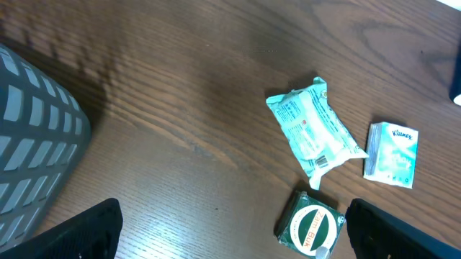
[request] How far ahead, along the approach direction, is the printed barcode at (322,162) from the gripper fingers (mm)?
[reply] It's 157 mm.
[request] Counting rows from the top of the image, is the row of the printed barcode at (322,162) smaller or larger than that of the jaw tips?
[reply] The row number is smaller for the printed barcode at (322,162).
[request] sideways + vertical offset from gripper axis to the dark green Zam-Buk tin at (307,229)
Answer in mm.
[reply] To center the dark green Zam-Buk tin at (307,229) on the tool axis, the gripper moves 87 mm to the right and 148 mm down.
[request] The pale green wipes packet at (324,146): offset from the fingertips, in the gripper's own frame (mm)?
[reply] In the gripper's own frame, the offset from the fingertips to the pale green wipes packet at (324,146) is 107 mm to the right, 65 mm down and 165 mm forward.
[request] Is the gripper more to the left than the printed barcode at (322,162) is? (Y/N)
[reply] Y
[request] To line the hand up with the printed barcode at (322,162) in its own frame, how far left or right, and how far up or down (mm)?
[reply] Aligning the claw with the printed barcode at (322,162) in the gripper's own frame takes 105 mm to the right and 81 mm down.
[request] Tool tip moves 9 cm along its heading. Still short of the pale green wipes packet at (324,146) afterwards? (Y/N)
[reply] Y
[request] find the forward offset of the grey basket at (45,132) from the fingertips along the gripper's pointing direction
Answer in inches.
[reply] About 3.5 in along the axis.
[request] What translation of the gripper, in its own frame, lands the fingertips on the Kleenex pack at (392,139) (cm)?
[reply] In the gripper's frame, the offset from the fingertips to the Kleenex pack at (392,139) is 19.9 cm to the right, 6.5 cm down and 18.3 cm forward.
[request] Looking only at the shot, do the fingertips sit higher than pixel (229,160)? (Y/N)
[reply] N.
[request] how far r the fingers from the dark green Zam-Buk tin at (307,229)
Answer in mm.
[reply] 209 mm from the fingertips.
